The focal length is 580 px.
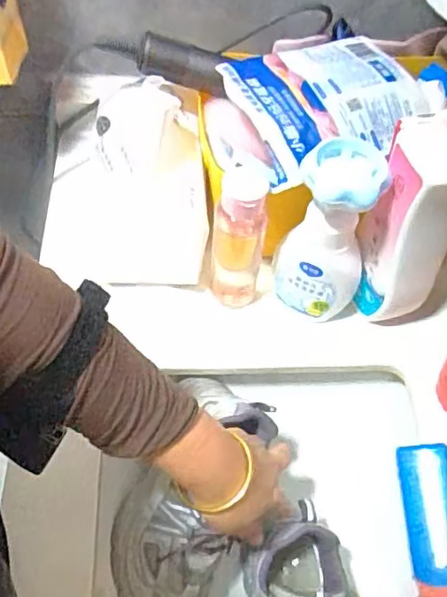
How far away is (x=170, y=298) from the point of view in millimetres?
607

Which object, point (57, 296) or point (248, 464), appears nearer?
point (57, 296)

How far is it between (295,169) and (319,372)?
8.13 inches

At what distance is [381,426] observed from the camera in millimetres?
614

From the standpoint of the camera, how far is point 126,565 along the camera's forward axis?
49.4 cm

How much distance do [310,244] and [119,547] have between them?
31.5 cm

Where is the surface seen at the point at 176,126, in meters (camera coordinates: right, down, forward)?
(-0.047, -0.172, 0.592)

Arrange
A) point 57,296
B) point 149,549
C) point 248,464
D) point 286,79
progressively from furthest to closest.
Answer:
point 286,79
point 149,549
point 248,464
point 57,296

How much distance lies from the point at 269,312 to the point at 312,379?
85 millimetres

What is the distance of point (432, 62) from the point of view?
2.157 ft

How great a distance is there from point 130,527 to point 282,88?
0.414 meters

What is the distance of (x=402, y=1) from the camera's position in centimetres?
64.3

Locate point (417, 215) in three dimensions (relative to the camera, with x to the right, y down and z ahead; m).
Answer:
(0.156, -0.066, 0.469)

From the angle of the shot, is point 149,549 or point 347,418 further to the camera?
point 347,418

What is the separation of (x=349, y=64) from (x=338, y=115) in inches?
2.85

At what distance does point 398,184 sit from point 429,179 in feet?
0.113

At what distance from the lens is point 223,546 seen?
0.508 m

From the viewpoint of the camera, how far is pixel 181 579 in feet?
1.596

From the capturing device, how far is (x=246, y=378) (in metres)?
0.600

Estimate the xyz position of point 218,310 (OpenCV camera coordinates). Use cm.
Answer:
(-0.5, 1.3, 60.5)

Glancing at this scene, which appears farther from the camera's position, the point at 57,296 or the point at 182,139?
the point at 182,139

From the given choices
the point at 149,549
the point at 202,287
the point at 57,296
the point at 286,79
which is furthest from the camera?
the point at 202,287

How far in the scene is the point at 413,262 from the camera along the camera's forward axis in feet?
1.690
